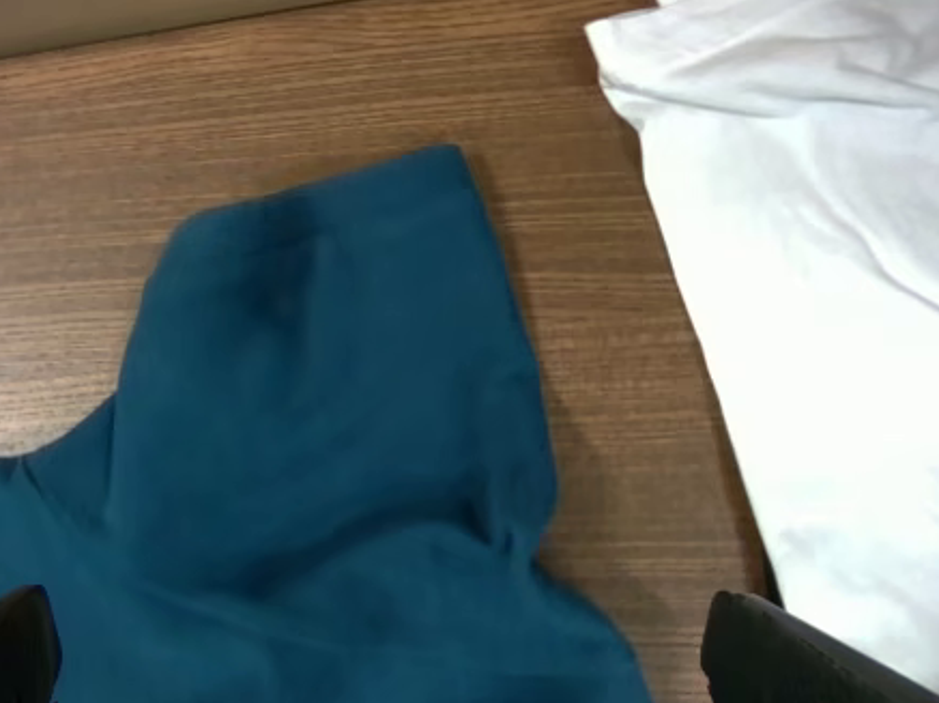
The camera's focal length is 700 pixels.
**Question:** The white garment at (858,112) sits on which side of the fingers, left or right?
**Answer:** right

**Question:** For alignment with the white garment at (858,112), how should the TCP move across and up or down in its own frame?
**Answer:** 15.3 centimetres right, 5.3 centimetres up

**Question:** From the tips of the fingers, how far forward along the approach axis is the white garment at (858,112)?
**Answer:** 17.4 centimetres

